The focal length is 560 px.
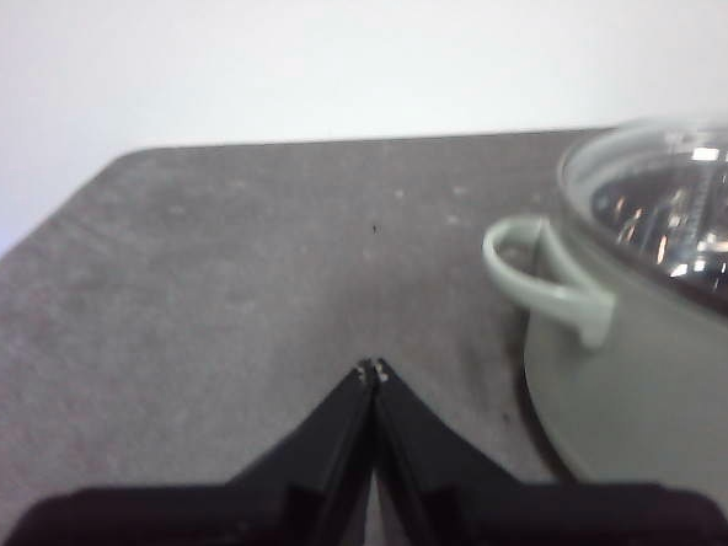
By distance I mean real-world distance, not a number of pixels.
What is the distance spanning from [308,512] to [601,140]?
29.6 cm

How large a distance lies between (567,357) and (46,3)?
2.448 feet

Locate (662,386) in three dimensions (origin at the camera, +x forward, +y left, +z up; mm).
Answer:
(199, -106, -41)

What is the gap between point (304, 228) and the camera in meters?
0.54

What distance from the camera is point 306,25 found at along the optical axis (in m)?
0.70

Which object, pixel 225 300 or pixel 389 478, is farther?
pixel 225 300

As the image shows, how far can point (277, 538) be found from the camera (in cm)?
5.3

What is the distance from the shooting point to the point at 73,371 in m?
0.38

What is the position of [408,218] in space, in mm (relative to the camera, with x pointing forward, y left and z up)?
(547, -44, 54)

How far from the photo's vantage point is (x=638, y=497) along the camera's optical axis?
56 millimetres

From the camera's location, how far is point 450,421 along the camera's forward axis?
322 mm

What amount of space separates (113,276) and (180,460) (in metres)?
0.23

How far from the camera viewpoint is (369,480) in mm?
122

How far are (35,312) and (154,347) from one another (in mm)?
120

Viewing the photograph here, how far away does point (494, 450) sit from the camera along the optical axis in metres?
0.30

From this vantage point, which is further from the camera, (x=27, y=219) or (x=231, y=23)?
(x=27, y=219)

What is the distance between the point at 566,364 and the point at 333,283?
0.24m

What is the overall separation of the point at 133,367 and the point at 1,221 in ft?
2.04

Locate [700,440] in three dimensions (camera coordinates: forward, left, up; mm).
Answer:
(193, -116, -58)

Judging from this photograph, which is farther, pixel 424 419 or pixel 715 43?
pixel 715 43

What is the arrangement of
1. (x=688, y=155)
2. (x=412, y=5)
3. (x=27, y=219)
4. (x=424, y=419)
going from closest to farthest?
(x=424, y=419) < (x=688, y=155) < (x=412, y=5) < (x=27, y=219)

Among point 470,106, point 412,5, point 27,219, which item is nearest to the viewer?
point 412,5

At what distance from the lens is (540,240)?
0.26 meters
